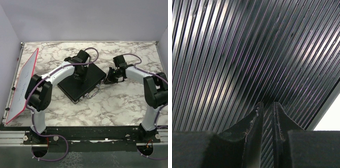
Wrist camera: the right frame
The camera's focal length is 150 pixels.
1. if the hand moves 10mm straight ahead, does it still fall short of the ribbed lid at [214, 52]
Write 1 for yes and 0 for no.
1
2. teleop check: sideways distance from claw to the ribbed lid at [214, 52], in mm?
49 to the left
